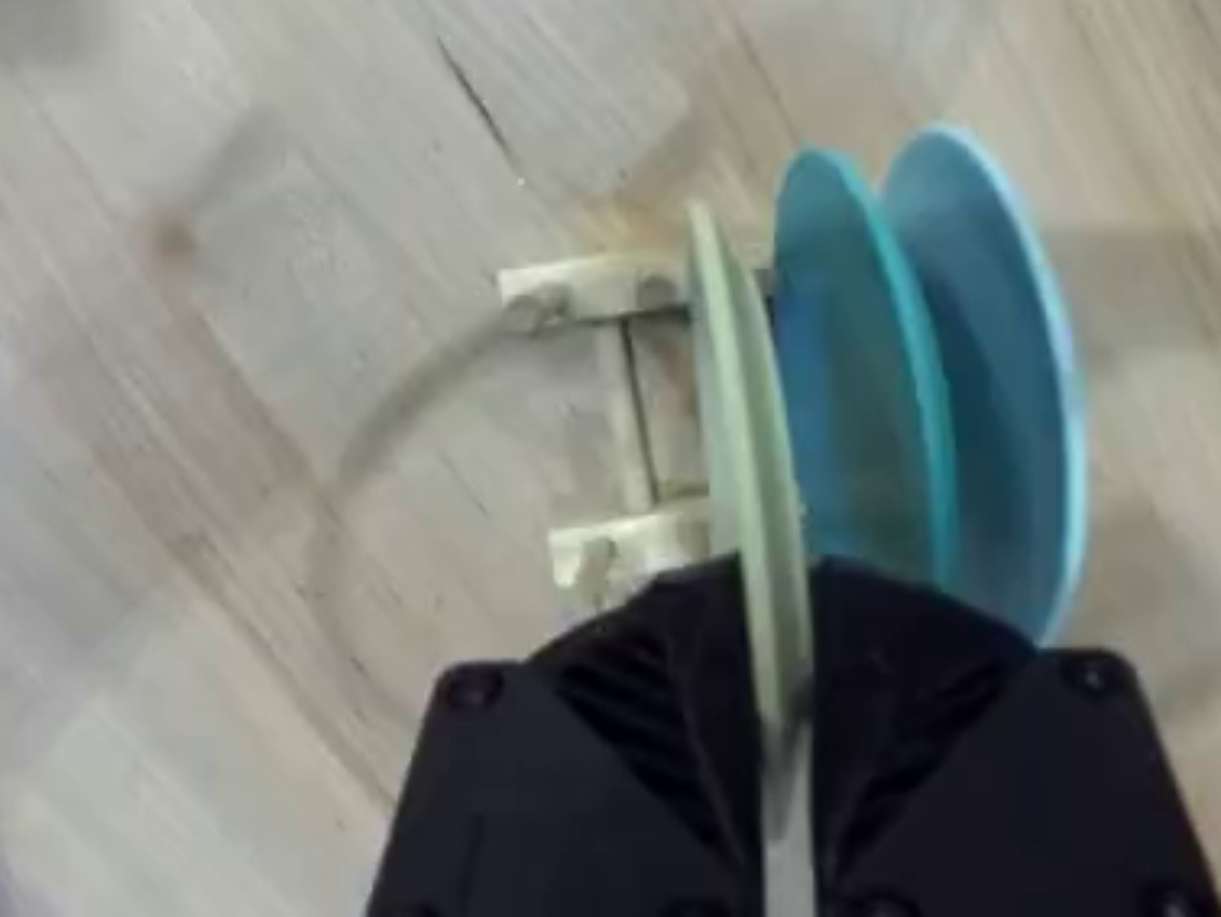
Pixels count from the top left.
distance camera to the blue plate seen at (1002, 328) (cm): 22.2
